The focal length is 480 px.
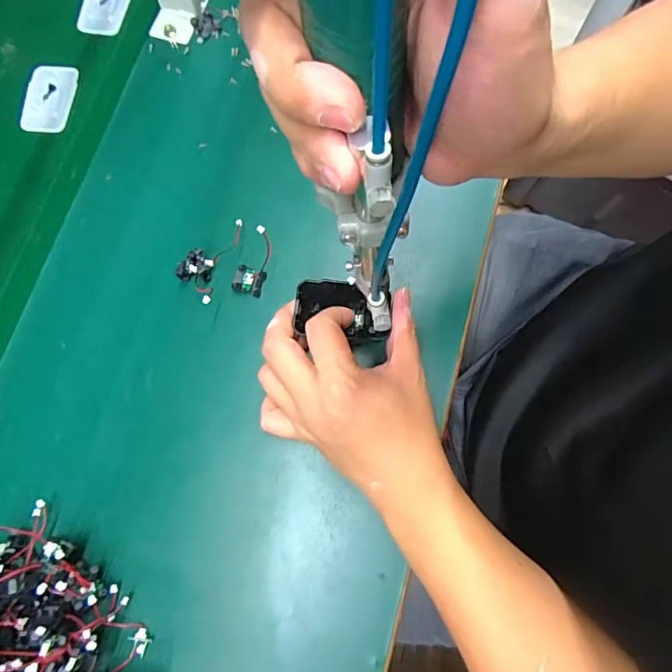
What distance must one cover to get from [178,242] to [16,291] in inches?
5.40

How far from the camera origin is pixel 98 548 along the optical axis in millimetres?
342

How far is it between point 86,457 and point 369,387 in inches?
8.60

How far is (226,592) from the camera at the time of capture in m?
0.342

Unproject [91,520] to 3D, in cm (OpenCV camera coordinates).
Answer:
(-17.6, 13.3, 34.7)

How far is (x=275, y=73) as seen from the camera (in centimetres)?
15.9

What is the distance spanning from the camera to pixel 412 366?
12.87 inches

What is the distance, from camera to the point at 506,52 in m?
0.144

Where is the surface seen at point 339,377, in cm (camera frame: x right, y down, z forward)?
(0.2, 2.6, 30.0)

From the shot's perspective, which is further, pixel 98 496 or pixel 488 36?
pixel 98 496

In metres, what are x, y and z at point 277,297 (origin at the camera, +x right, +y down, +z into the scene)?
(-0.048, -0.031, 0.393)

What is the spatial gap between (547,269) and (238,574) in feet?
1.303

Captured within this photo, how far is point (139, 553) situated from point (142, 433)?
0.085 metres

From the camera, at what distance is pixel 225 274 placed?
1.277ft

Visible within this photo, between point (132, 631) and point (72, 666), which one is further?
point (132, 631)

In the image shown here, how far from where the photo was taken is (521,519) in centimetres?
35.2

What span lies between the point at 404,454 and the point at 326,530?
3.65 inches

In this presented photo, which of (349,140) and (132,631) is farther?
(132,631)

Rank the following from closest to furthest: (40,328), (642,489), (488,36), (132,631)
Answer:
(488,36) → (642,489) → (132,631) → (40,328)

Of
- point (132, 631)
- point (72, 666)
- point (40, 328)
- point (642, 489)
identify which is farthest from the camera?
point (40, 328)

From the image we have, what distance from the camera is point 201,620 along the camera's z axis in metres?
0.340

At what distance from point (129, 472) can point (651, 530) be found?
32.7 cm

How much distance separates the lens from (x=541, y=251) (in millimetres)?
494
